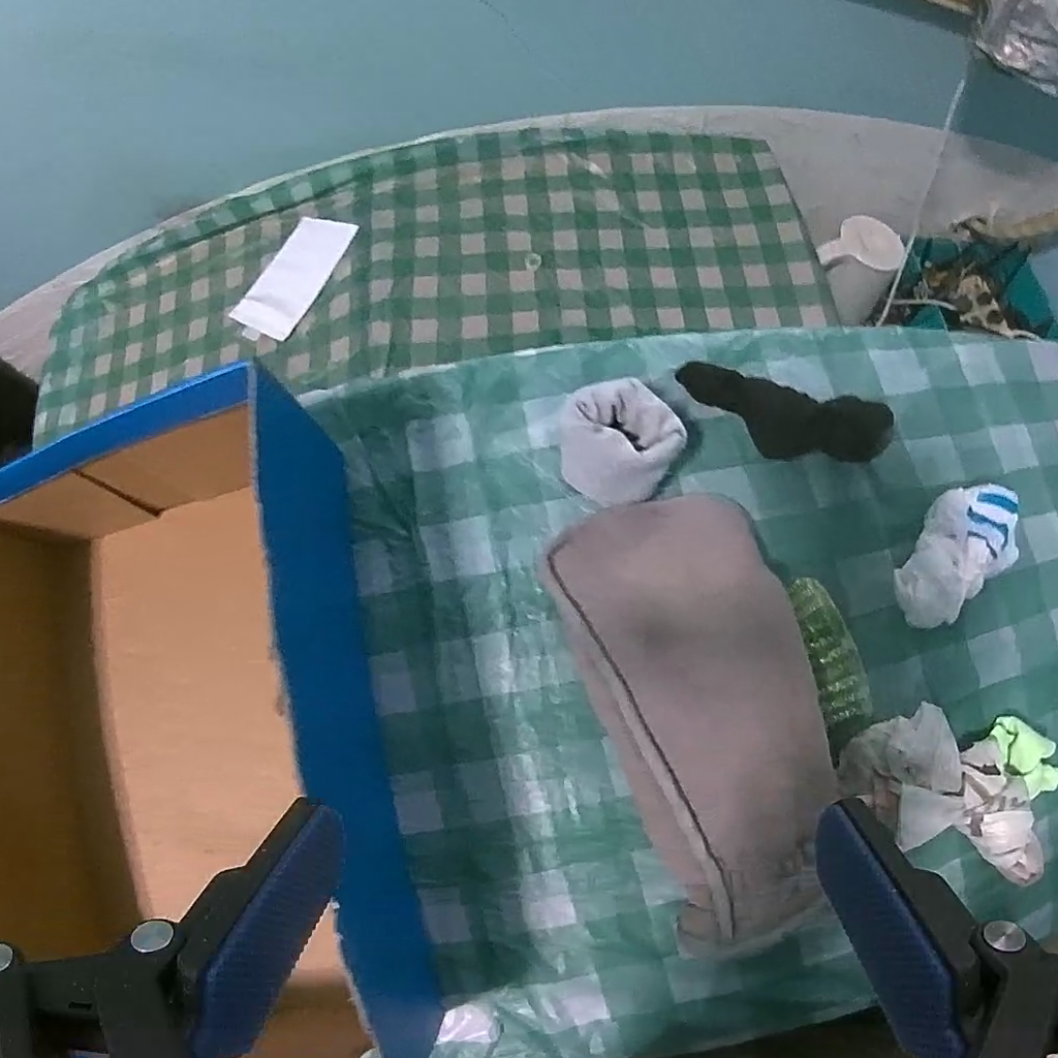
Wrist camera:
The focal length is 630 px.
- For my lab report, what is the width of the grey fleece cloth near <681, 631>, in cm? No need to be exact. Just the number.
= 9
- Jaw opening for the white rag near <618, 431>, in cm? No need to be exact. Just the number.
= 6
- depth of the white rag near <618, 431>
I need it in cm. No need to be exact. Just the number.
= 30
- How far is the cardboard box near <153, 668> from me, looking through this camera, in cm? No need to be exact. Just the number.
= 31
